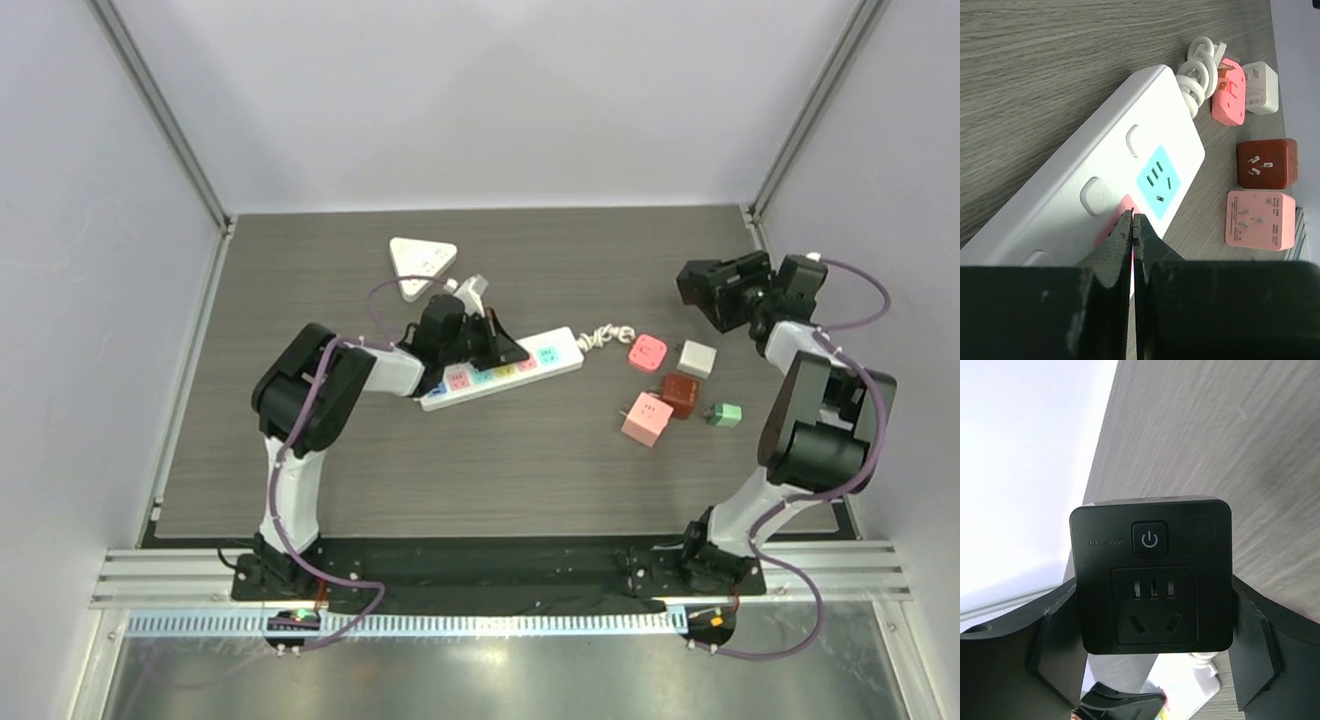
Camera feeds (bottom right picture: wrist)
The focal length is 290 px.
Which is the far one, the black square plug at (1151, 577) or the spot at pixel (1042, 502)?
The spot at pixel (1042, 502)
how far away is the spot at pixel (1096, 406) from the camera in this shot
42.1 centimetres
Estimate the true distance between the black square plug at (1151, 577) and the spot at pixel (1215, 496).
18.1 centimetres
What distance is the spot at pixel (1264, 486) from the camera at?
21.7 centimetres
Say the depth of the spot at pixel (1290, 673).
6.0 centimetres
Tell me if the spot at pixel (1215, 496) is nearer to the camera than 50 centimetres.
Yep
